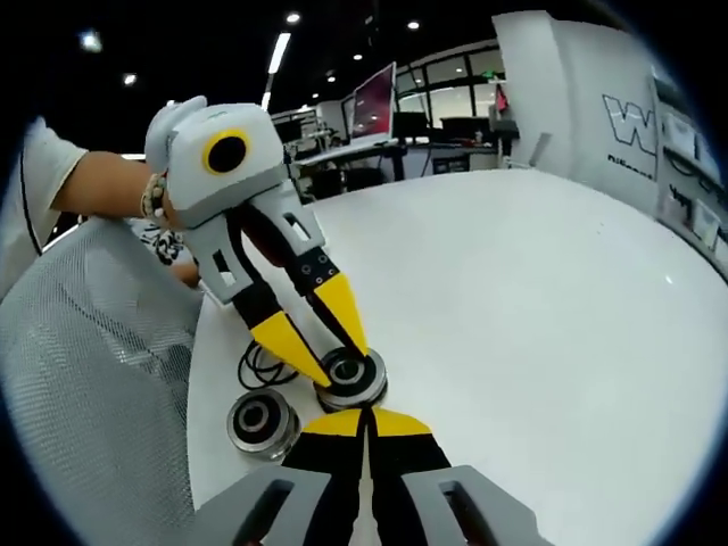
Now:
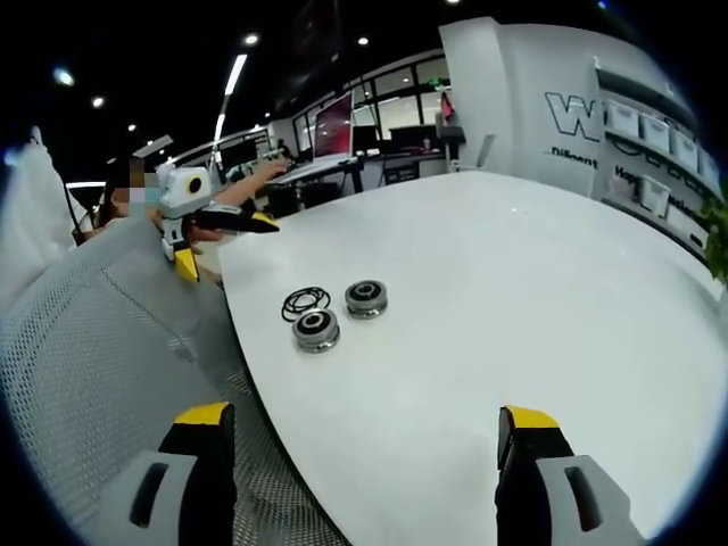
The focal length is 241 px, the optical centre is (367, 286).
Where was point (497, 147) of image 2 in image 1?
[552, 147]
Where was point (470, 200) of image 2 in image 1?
[533, 210]
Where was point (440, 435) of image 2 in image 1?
out of view
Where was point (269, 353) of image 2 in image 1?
[208, 430]
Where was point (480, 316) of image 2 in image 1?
[529, 456]
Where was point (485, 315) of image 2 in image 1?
[536, 453]
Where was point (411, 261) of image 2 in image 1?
[443, 310]
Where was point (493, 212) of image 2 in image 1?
[562, 231]
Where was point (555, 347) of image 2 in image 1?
out of view
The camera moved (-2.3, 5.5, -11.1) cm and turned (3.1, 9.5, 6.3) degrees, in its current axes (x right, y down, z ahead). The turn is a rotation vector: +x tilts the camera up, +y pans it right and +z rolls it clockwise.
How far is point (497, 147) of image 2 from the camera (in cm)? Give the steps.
Same point in image 1: (552, 147)
Lens distortion: too large to triangulate
Depth: about 151.6 cm
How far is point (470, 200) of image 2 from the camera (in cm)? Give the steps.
Same point in image 1: (533, 210)
Lens distortion: too large to triangulate
Depth: about 47.4 cm
